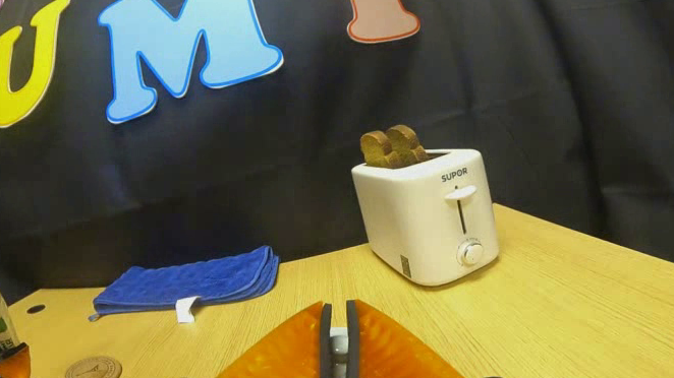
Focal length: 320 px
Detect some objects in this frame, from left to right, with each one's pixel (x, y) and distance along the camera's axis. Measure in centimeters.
1. blue towel: [250, 274]; 45.3 cm
2. white toaster: [431, 221]; 30.9 cm

